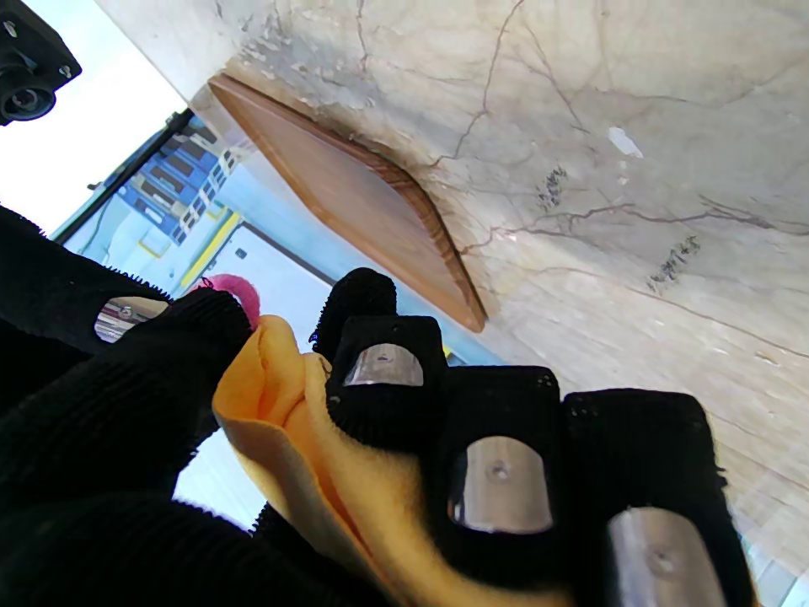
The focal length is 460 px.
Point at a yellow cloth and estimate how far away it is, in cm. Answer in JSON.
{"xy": [339, 486], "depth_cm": 7.7}
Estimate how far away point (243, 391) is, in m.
0.087
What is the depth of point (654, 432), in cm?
6.9
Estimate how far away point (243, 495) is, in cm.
55.6
